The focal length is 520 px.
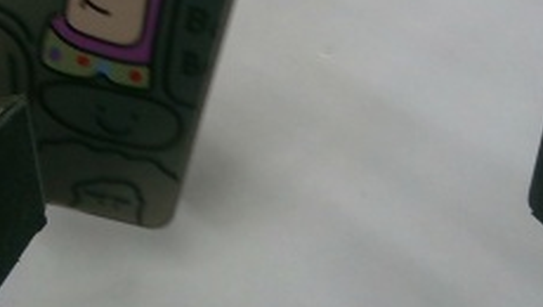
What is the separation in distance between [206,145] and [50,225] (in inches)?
3.28

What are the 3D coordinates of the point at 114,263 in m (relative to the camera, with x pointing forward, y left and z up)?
(0.218, 0.067, -0.046)

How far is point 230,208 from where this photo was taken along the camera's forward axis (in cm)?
21.1

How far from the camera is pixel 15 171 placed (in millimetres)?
80

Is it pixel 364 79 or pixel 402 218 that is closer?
pixel 402 218

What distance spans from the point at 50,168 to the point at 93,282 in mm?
62

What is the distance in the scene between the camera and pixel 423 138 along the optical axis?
19.8 cm

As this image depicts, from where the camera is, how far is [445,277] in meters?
0.175

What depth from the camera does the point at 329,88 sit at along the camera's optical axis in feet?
0.726

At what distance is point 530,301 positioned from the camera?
0.164 meters

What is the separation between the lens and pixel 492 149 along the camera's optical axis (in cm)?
18.8

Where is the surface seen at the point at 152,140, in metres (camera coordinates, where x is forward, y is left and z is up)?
(0.172, 0.040, 0.004)

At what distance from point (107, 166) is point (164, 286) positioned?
57 millimetres

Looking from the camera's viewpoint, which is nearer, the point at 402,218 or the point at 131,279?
the point at 402,218

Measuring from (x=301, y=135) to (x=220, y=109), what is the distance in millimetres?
42

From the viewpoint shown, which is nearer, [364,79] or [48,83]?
[48,83]

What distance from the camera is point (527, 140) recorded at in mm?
185
